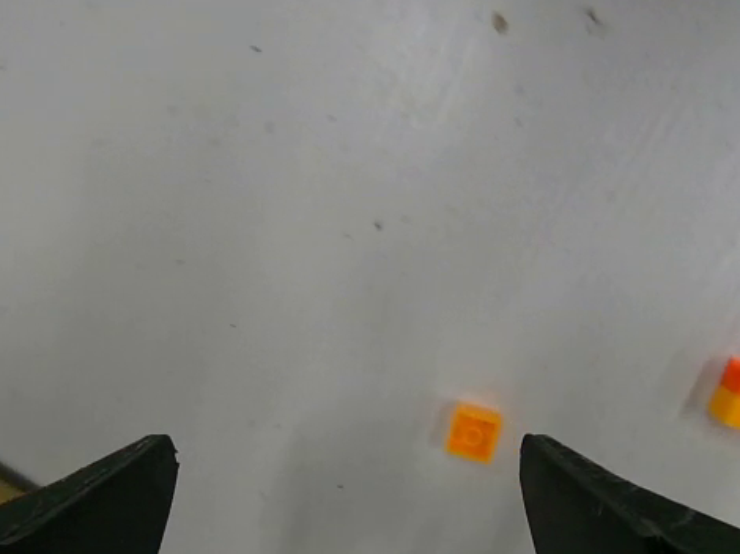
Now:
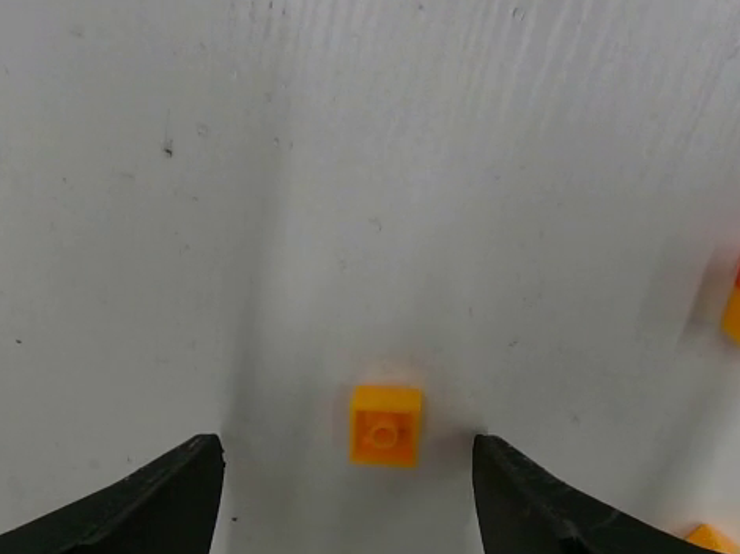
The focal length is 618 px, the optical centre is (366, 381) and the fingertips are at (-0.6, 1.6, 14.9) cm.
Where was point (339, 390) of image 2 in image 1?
[446, 402]
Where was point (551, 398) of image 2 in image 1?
[588, 436]
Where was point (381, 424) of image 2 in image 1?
[473, 427]
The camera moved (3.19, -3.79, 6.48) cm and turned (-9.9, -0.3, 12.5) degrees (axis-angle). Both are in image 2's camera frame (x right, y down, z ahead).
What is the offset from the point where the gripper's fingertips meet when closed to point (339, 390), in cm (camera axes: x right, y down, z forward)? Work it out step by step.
Match in image 1: (446, 402)
Lens distortion: small
With the camera's turn undone = (446, 402) rotated by (9.9, 0.3, -12.5) degrees = (441, 277)
Parallax in y = 277 - 390 = -113 px
Pixels from centre = 277 - 381 = -104 px
Depth = (focal length · move down - pixels from centre · move ahead) / parallax = (618 · (-3.79) - (-104) · 6.48) / (-113) = (-2342.22 - (-673.92)) / (-113) = -1668.3 / (-113) = 14.8 cm
Right of the camera = (x - centre x) · depth / focal length = (339 - 366) · 14.8 / 618 = -0.6 cm
Down from the camera = (y - centre y) · depth / focal length = (390 - 381) · 14.8 / 618 = 0.2 cm
From the fingertips = (right, down, depth) - fingertips = (-0.6, 0.2, 14.8) - (-0.6, 1.6, 14.9) = (0.0, -1.4, -0.1) cm
Between the fingers? maybe
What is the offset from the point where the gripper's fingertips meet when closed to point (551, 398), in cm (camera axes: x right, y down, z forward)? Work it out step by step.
Match in image 1: (588, 436)
Lens distortion: small
With the camera's turn undone = (588, 436) rotated by (9.9, 0.3, -12.5) degrees = (588, 280)
Parallax in y = 280 - 398 = -118 px
Pixels from centre = 280 - 381 = -101 px
Depth = (focal length · move down - pixels from centre · move ahead) / parallax = (618 · (-3.79) - (-101) · 6.48) / (-118) = (-2342.22 - (-654.48)) / (-118) = -1687.74 / (-118) = 14.3 cm
Right of the camera = (x - centre x) · depth / focal length = (551 - 366) · 14.3 / 618 = 4.3 cm
Down from the camera = (y - centre y) · depth / focal length = (398 - 381) · 14.3 / 618 = 0.4 cm
From the fingertips = (right, down, depth) - fingertips = (4.3, 0.4, 14.3) - (-0.6, 1.6, 14.9) = (4.9, -1.2, -0.6) cm
Between the fingers? maybe
